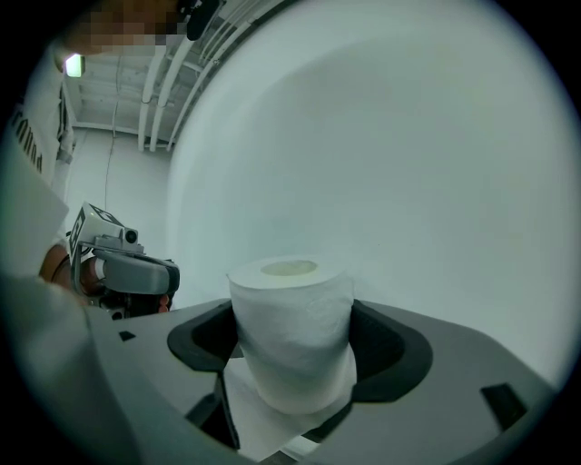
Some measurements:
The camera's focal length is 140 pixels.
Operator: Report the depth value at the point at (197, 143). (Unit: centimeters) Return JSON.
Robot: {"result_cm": 52.0}
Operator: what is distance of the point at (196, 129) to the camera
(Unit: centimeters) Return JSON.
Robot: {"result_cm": 57.9}
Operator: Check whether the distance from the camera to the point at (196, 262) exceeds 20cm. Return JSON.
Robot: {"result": true}
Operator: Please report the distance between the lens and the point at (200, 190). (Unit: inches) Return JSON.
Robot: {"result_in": 16.7}
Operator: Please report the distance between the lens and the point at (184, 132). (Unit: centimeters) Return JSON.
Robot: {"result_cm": 85.4}
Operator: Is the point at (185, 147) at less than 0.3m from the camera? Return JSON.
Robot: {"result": false}
